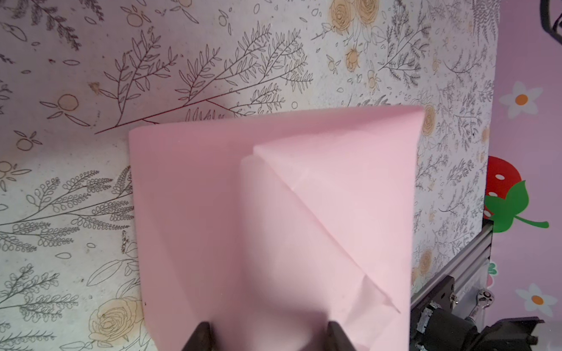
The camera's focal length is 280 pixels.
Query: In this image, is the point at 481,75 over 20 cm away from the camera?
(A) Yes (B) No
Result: A
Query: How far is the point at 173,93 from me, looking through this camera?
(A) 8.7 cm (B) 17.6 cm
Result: B
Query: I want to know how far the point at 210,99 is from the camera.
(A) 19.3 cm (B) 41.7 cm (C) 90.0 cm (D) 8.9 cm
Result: A
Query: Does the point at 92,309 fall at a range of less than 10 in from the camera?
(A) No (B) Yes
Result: B
